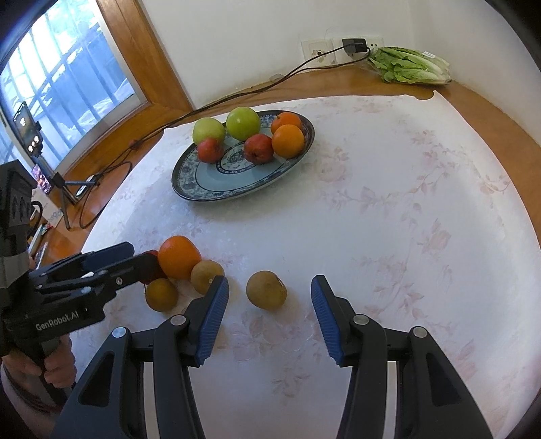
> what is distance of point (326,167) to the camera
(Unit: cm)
19.3
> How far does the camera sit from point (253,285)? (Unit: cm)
12.3
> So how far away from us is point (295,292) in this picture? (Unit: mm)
132
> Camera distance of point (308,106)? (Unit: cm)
29.4
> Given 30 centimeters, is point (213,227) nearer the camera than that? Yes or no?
yes
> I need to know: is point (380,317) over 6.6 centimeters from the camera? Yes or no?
yes
